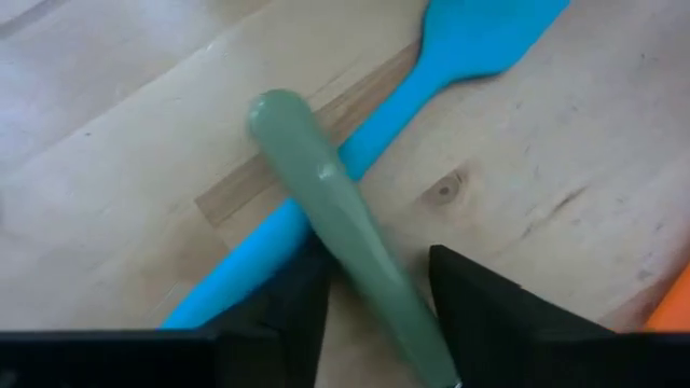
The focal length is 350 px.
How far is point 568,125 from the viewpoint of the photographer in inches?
4.55

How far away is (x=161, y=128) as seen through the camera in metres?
0.113

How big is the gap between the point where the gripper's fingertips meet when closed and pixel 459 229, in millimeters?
27

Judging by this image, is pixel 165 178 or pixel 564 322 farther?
pixel 165 178

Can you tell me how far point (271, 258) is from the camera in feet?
0.328

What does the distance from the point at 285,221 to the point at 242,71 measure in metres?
0.055

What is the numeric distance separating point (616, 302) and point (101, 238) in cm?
16.1

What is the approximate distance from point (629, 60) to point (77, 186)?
18.9cm

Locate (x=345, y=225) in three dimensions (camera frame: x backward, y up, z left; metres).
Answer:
(-0.096, -0.008, 0.001)

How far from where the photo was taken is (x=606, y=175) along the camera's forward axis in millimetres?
113

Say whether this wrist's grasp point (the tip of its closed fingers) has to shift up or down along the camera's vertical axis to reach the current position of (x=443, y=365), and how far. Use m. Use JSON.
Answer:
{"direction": "down", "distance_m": 0.027}

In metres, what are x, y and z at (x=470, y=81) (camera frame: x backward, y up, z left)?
(-0.117, 0.039, -0.041)

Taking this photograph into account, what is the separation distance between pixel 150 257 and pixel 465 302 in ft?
0.303

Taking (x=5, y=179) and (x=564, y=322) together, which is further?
(x=5, y=179)

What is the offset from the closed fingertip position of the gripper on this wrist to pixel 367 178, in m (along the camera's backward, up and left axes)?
(-0.002, 0.025, 0.004)

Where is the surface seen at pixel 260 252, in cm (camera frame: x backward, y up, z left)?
(-10.0, -1.6, 2.5)

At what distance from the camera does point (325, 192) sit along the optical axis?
9.7 cm

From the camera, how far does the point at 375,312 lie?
99 mm

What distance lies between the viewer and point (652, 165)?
0.373ft

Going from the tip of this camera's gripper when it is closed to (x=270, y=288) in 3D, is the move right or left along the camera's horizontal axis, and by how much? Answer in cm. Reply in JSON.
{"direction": "left", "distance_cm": 2.7}

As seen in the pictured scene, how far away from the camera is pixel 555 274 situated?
0.108 metres

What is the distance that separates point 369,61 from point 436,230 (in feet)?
0.198

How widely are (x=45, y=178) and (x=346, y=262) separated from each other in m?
0.100

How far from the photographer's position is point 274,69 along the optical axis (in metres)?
0.117

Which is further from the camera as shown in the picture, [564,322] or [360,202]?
[360,202]
